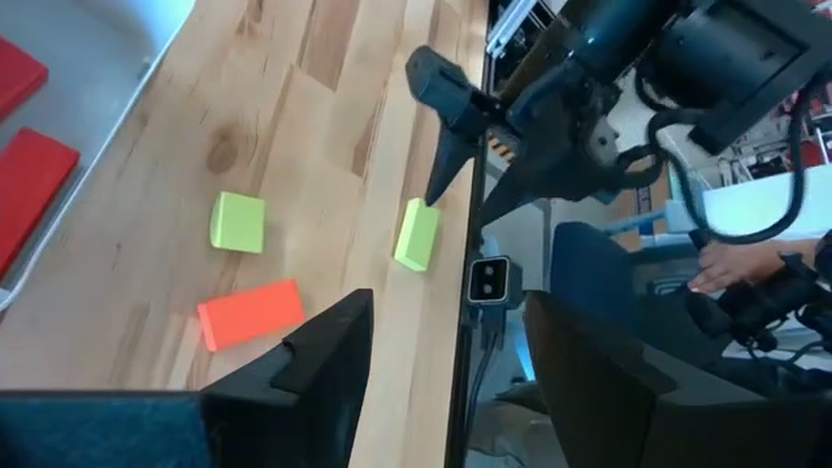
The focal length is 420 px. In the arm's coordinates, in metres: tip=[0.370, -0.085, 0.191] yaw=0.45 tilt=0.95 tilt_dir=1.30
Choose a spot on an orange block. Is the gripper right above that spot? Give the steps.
Orange block: pixel (241, 316)
Going straight down, the gripper lands at: (213, 345)
Error right in the image ≈ 0.013 m
Error up in the image ≈ 0.018 m
Image right, in the arm's axes = (cos(yaw), sin(yaw)) = (cos(0.45), sin(0.45)) = (0.900, 0.435)
Image up, in the arm's axes = (-sin(yaw), cos(yaw)) = (-0.435, 0.900)
Move = error right * image right + error up * image up = 0.013 * (0.900, 0.435) + 0.018 * (-0.435, 0.900) = (0.004, 0.022) m
New position = tip + move = (0.370, -0.085) + (0.004, 0.022) = (0.374, -0.063) m
Distance to move = sqrt(0.004^2 + 0.022^2) = 0.022 m
Lined up (within 0.02 m)? 0.022 >= 0.02, so no
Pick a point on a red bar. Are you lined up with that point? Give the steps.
Red bar: pixel (39, 161)
Going straight down, the gripper lands at: (213, 345)
Error right in the image ≈ -0.096 m
Error up in the image ≈ 0.085 m
Image right, in the arm's axes = (cos(yaw), sin(yaw)) = (cos(0.45), sin(0.45)) = (0.900, 0.435)
Image up, in the arm's axes = (-sin(yaw), cos(yaw)) = (-0.435, 0.900)
Move = error right * image right + error up * image up = -0.096 * (0.900, 0.435) + 0.085 * (-0.435, 0.900) = (-0.123, 0.035) m
New position = tip + move = (0.370, -0.085) + (-0.123, 0.035) = (0.247, -0.050) m
Distance to move = sqrt((-0.123)^2 + 0.035^2) = 0.128 m
Lined up (within 0.02 m)? 0.128 >= 0.02, so no
